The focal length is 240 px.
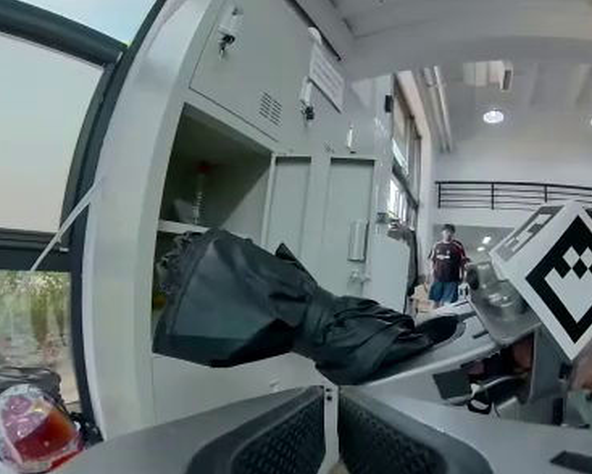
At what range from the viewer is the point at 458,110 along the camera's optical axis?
5.12 m

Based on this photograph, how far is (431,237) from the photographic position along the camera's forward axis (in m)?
5.84

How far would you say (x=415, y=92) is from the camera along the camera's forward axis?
4.53 meters

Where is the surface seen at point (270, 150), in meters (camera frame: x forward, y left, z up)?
(0.590, 0.064, 0.211)

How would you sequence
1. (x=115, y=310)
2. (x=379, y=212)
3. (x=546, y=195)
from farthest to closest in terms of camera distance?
1. (x=546, y=195)
2. (x=379, y=212)
3. (x=115, y=310)

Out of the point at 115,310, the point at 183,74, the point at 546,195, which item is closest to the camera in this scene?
the point at 115,310

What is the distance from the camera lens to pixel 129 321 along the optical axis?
341mm

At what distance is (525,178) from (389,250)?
6570mm

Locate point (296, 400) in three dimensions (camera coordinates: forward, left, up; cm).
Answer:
(8.2, 0.1, -6.4)

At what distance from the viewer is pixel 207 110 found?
445 millimetres

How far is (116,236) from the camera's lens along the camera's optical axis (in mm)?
373

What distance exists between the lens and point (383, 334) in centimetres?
14.9

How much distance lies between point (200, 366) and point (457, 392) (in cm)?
45.8

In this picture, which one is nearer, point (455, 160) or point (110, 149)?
point (110, 149)

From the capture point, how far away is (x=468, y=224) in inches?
221.11

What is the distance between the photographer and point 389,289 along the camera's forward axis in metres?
1.18

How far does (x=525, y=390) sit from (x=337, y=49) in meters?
2.22

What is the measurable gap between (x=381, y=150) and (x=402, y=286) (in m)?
0.79

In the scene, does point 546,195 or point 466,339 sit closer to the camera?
point 466,339

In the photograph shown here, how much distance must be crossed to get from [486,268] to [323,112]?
75.4cm

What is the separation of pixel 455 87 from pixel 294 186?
20.266ft

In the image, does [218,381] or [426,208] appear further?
[426,208]

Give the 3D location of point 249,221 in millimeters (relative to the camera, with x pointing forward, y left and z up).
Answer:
(643, 123, 41)
